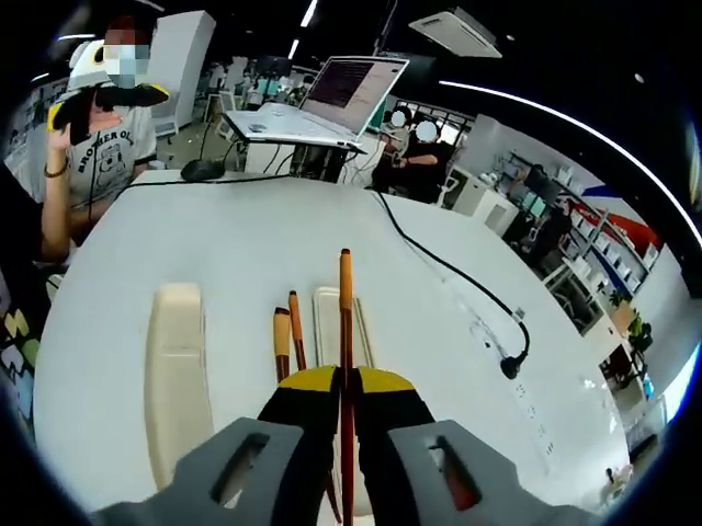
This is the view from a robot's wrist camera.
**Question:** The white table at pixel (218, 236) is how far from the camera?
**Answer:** 0.280 metres

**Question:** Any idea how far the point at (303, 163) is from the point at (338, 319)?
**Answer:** 2.454 metres

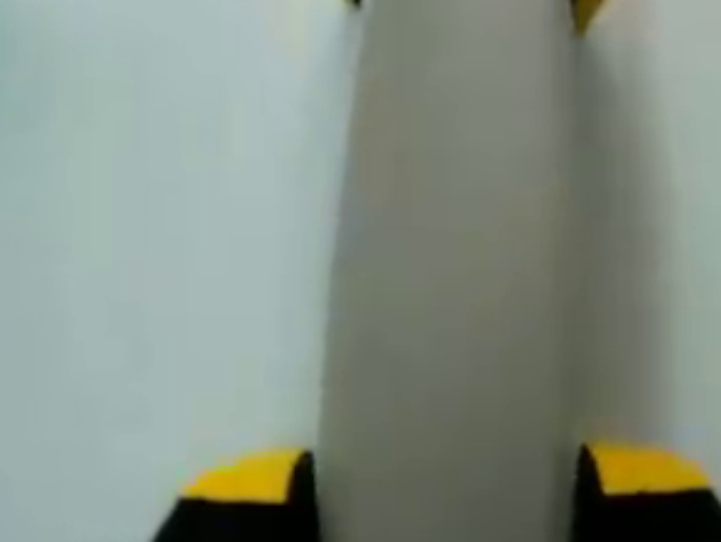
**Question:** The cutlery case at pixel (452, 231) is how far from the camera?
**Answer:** 0.102 metres

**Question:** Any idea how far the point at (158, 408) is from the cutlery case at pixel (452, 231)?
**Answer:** 0.099 metres

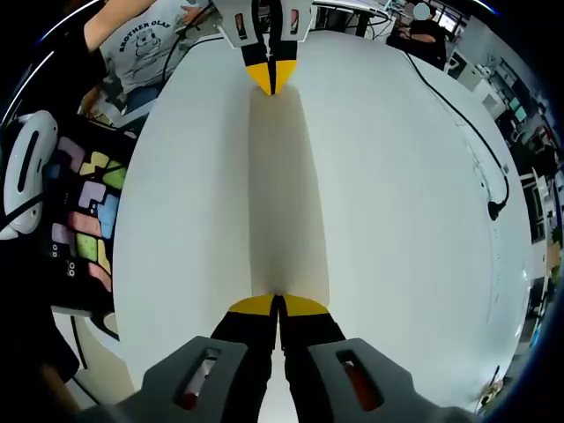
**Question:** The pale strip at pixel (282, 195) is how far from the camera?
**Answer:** 0.137 metres

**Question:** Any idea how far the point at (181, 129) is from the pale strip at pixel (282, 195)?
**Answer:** 0.168 metres

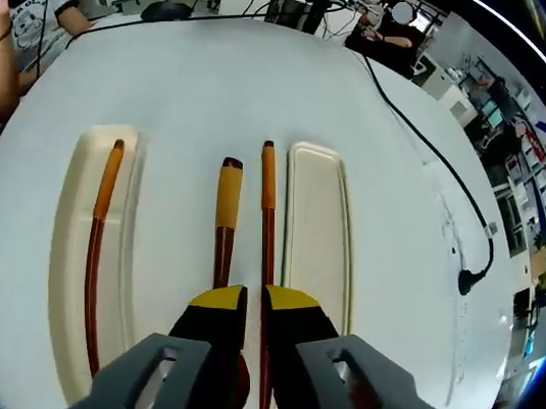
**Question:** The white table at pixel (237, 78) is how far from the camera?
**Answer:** 0.210 metres

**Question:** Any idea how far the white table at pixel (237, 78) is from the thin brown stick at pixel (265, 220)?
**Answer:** 0.168 metres

